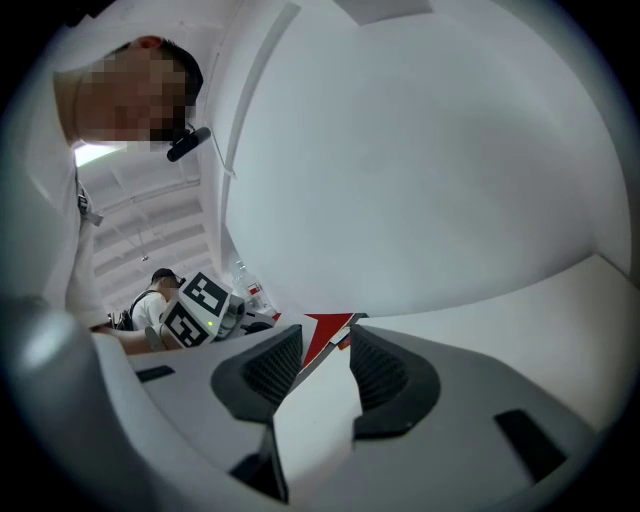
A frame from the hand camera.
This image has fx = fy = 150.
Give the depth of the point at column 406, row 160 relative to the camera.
342 mm
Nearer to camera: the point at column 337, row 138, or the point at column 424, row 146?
The point at column 424, row 146
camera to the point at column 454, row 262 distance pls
350 mm
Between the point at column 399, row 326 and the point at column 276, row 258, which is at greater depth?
The point at column 276, row 258
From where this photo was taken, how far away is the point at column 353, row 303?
710 mm
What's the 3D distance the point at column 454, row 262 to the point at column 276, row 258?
1022 mm
